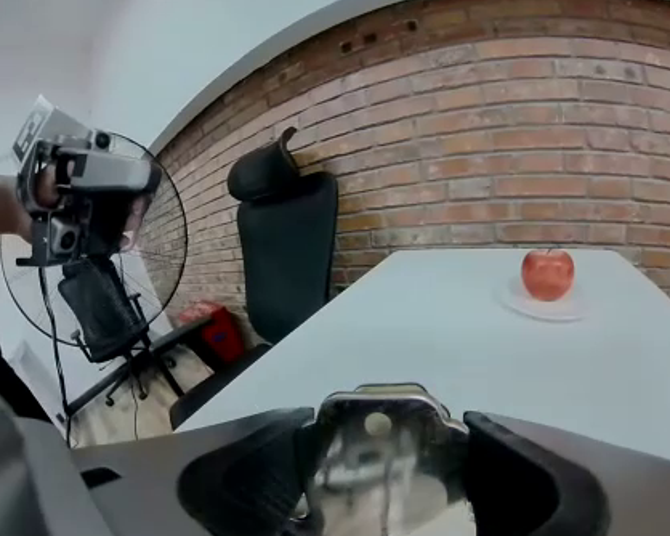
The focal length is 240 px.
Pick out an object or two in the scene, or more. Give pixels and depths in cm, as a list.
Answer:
- brick wall (513, 103): 43.0 cm

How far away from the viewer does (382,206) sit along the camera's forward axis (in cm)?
70.8

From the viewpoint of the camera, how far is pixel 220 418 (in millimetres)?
240

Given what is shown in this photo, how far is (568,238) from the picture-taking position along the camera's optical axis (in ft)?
1.44

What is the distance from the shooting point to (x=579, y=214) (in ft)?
1.34

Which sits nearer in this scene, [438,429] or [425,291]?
[438,429]

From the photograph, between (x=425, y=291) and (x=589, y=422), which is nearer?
(x=589, y=422)

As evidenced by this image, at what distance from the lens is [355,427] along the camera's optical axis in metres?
0.07

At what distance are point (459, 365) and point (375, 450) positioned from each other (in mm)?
203

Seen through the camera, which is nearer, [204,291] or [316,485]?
[316,485]

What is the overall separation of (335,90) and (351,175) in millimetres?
265

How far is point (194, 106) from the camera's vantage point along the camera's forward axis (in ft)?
2.91

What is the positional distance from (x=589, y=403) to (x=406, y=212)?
0.62 meters

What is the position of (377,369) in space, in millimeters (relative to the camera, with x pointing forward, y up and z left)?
(256, -115, -45)

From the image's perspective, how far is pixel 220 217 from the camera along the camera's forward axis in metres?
1.17

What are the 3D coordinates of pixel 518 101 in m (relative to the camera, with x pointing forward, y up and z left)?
(0.423, 0.414, -0.404)

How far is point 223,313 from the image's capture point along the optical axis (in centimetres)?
135.2

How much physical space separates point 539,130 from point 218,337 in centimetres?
160.2
